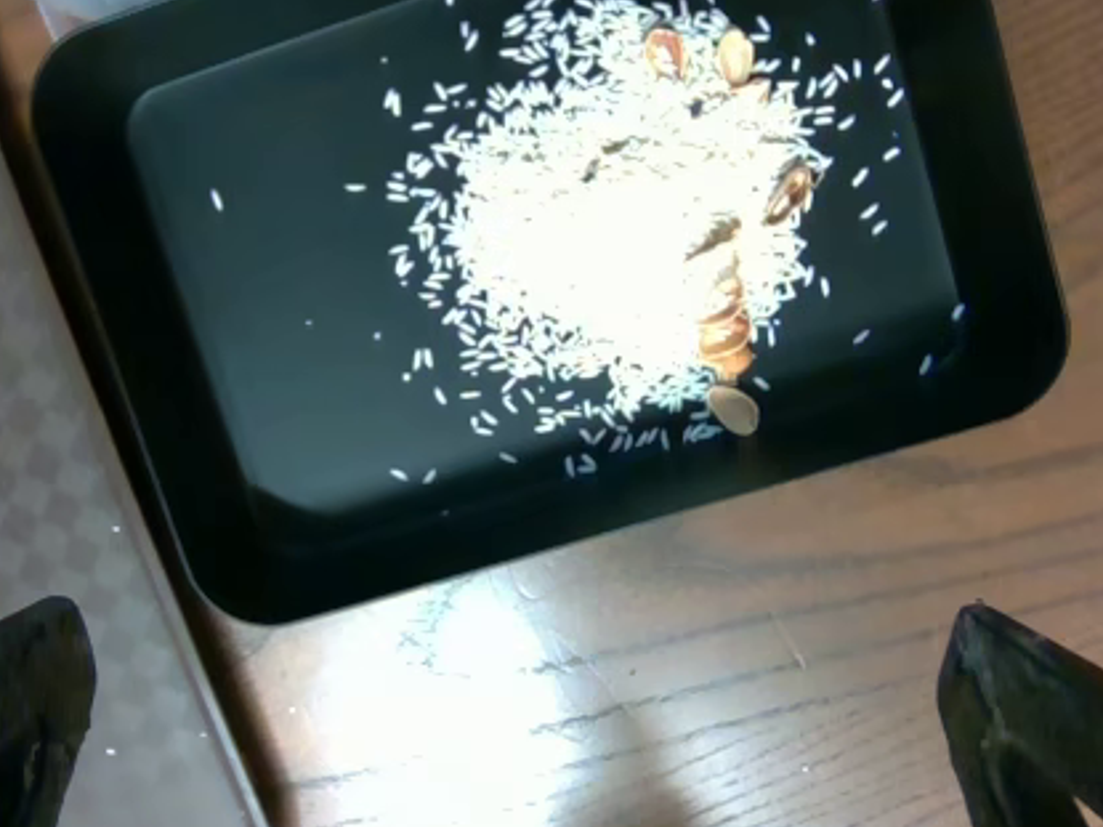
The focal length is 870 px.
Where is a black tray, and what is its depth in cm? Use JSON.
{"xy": [208, 97], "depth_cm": 28.7}
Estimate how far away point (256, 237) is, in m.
0.29
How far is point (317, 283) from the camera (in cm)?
29.3
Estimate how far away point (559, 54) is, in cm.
28.0
